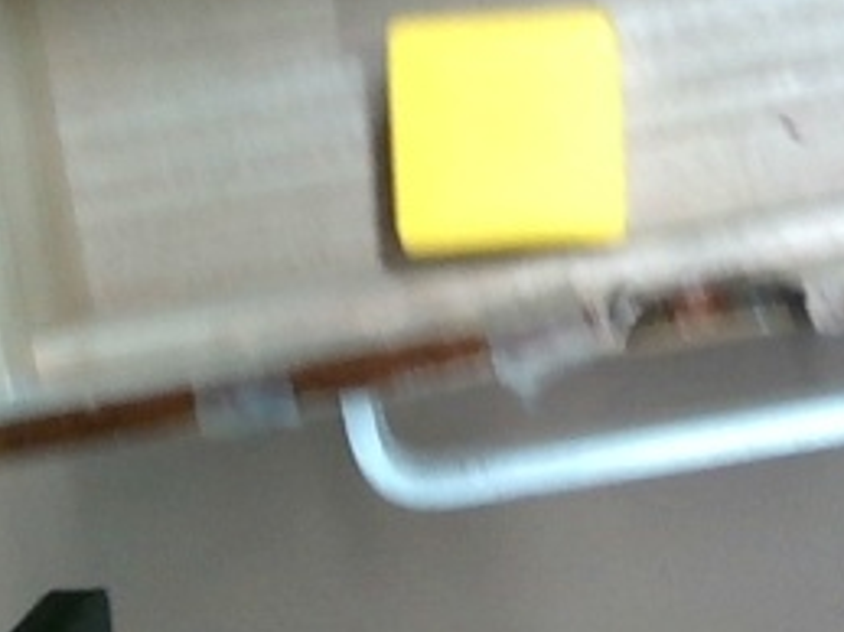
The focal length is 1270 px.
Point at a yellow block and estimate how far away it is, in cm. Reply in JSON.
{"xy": [509, 151], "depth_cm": 26.8}
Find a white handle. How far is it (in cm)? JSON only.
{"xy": [457, 477], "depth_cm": 29.3}
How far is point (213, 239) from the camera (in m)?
0.321
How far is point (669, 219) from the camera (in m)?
0.319
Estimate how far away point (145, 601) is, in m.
0.445
